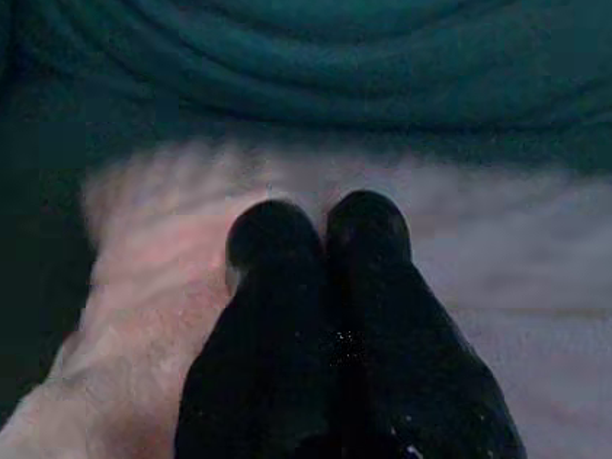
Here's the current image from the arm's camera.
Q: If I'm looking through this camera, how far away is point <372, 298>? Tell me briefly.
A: It's about 71 mm away.
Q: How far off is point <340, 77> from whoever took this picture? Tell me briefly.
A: Roughly 388 mm from the viewpoint.
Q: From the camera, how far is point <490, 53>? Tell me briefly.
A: About 401 mm.
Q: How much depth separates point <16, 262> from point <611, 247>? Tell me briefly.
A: 80 mm.
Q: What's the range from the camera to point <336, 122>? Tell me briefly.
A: The depth is 409 mm.
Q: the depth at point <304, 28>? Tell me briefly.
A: Point <304, 28> sits about 365 mm away.
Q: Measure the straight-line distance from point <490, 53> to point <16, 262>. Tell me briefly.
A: It comes to 324 mm.
